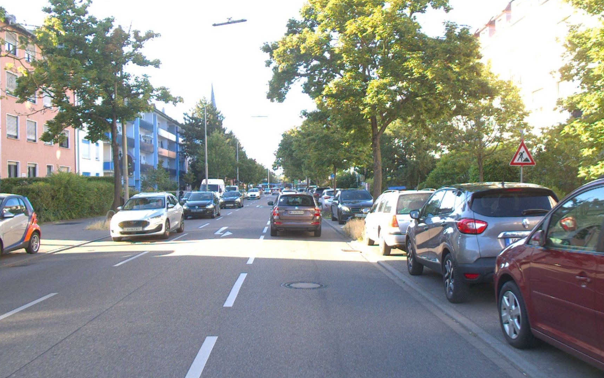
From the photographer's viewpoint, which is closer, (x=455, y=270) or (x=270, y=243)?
(x=455, y=270)

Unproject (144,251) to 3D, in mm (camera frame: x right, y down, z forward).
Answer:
(-4224, 1591, 15112)

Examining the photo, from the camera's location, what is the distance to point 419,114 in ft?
64.0

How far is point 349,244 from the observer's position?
16758 millimetres

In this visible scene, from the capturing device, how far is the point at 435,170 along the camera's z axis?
117 feet

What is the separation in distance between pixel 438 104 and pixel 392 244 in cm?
992

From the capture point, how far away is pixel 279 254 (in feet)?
45.0

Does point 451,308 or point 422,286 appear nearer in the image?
point 451,308

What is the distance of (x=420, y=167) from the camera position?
40.3m

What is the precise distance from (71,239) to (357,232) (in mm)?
9932

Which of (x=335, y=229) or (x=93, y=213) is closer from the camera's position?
(x=335, y=229)

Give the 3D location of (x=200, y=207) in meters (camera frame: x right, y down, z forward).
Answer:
(-5.60, 1.00, 31.17)

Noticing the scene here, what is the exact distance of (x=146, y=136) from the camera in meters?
76.3

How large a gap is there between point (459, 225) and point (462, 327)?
156 cm

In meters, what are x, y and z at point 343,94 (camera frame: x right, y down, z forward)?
(1.42, -3.08, 19.35)

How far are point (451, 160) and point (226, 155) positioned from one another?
105ft

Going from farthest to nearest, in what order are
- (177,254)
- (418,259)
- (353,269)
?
(177,254)
(353,269)
(418,259)

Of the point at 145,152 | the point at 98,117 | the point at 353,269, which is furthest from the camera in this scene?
the point at 145,152

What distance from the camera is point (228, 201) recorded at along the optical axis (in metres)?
47.7

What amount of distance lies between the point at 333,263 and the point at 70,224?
19777mm

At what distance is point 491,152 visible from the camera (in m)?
30.6

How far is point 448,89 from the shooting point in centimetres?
1554

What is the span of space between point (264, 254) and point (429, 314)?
6987 mm
